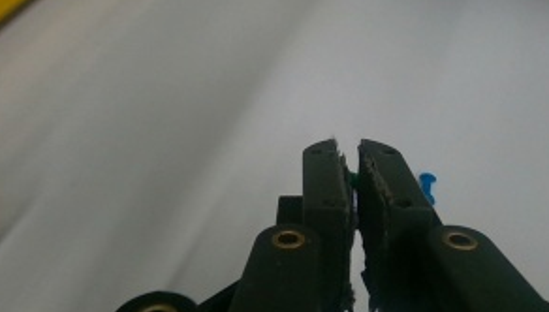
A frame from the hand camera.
1. Does point 85,29 fall at a range of less than 300 mm from the camera? (Y/N)
Y
2. Point 173,124 and point 19,68: distance in mm? Tell me briefly.
The distance is about 75 mm.
3. Is point 454,53 less than 100 mm out from the lens? (Y/N)
N
4. Going by depth from the camera, is point 173,124 the nearer one relative to point 408,226? (Y/N)
N
